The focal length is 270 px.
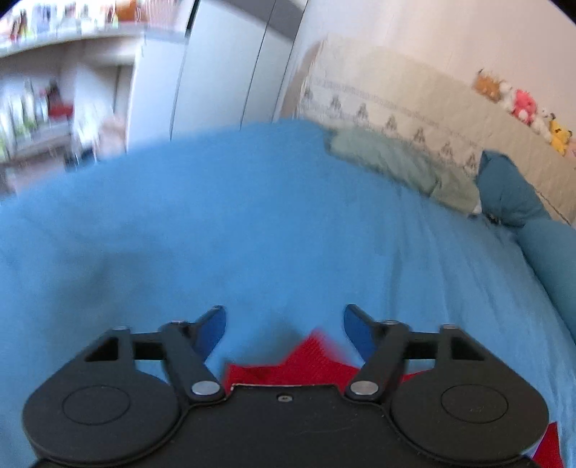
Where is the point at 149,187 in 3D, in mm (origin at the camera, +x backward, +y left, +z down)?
(-377, 216, -101)

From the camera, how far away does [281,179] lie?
21.87 inches

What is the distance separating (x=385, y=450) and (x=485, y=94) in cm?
158.3

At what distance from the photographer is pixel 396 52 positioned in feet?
3.19

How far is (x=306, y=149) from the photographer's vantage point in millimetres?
823

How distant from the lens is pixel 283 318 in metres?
0.26

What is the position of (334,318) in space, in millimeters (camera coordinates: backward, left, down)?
(-283, -52, 72)

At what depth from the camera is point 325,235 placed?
0.42m

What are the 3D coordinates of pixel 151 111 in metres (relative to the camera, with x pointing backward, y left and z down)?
(-0.625, 0.391, -0.402)

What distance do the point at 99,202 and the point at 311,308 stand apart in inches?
12.72

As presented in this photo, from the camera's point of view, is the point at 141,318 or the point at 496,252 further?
the point at 496,252

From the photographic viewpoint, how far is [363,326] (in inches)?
4.49

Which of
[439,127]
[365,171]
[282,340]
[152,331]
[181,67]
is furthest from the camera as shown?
[439,127]

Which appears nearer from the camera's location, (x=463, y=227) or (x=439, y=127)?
(x=463, y=227)

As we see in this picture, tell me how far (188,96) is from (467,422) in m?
0.96

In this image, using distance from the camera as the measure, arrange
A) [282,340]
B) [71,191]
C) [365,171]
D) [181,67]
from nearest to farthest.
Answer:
[282,340]
[71,191]
[181,67]
[365,171]

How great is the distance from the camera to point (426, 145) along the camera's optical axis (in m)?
1.12

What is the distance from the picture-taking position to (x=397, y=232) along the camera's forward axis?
0.52m

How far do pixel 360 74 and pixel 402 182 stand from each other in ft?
2.16

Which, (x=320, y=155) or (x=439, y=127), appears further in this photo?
(x=439, y=127)

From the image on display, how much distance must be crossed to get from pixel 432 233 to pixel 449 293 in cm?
24.4

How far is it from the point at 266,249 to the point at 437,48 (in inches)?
56.24

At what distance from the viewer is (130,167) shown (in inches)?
15.92
